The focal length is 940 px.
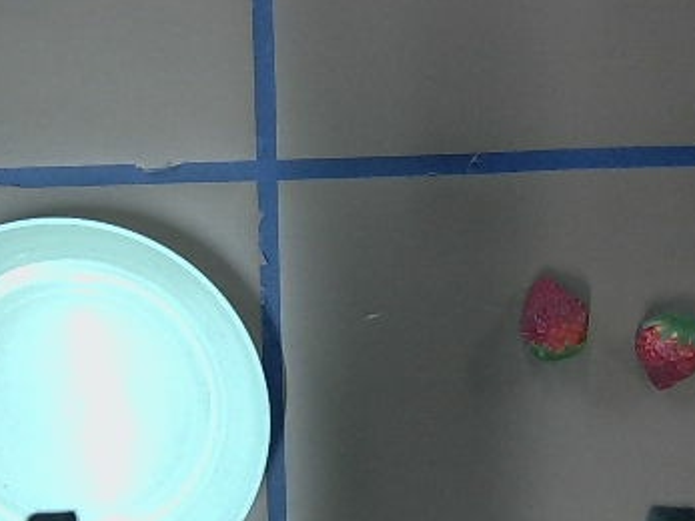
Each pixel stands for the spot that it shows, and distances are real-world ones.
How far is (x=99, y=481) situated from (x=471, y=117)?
0.256 meters

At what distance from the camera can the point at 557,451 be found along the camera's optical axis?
0.477m

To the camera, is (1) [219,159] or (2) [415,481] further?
(2) [415,481]

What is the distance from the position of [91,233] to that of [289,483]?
160mm

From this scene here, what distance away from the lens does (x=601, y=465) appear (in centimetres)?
47.9

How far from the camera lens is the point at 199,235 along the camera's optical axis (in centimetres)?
45.1

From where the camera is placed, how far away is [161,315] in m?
0.449

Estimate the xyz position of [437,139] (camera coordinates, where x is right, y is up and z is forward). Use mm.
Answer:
(42, 57, 450)

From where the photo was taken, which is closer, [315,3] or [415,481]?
[315,3]

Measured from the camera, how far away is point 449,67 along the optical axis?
17.50 inches

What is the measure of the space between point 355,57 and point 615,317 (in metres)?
0.179

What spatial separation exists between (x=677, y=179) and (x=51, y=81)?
11.81 inches

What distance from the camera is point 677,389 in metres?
0.475

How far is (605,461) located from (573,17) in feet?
0.717

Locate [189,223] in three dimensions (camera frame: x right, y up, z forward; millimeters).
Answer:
(-76, 18, 450)

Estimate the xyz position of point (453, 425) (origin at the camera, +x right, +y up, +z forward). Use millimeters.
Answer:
(53, -83, 472)

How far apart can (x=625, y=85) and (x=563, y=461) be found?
0.613 feet

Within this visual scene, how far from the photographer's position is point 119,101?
44.0 centimetres

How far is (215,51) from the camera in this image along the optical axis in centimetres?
43.9

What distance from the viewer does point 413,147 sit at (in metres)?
0.450

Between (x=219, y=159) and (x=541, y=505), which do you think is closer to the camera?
(x=219, y=159)
